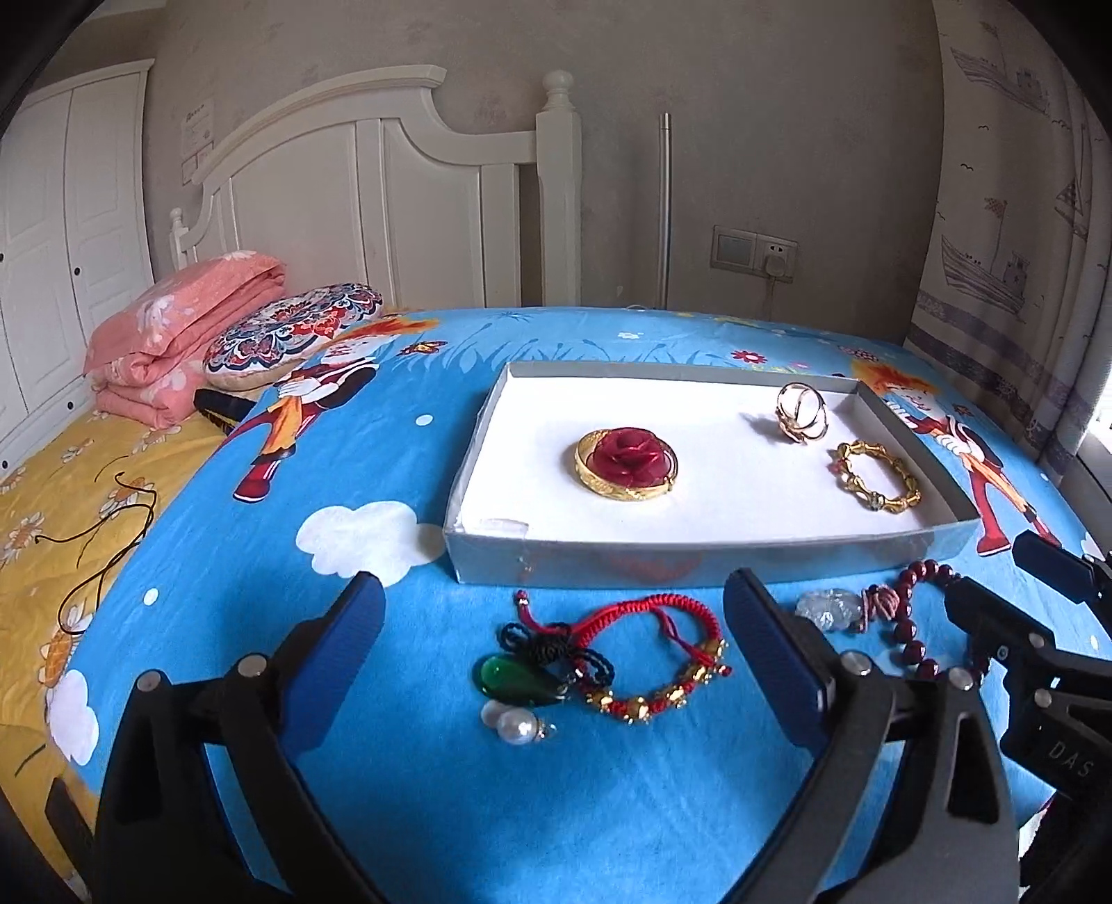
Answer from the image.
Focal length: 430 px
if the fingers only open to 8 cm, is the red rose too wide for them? No
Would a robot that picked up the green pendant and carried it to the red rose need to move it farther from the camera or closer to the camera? Farther
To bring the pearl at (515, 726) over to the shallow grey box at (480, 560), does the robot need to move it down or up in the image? Up
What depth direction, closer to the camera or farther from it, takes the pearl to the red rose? Farther
